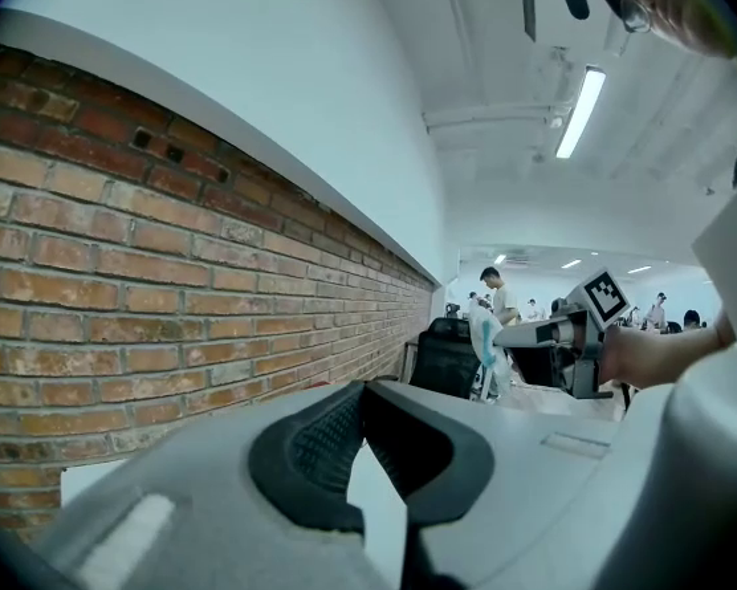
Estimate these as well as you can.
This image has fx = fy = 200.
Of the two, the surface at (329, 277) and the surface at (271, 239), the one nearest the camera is the surface at (271, 239).
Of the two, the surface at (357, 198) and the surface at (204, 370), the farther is the surface at (357, 198).
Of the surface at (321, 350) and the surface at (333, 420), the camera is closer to the surface at (333, 420).
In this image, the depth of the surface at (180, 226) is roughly twelve inches.
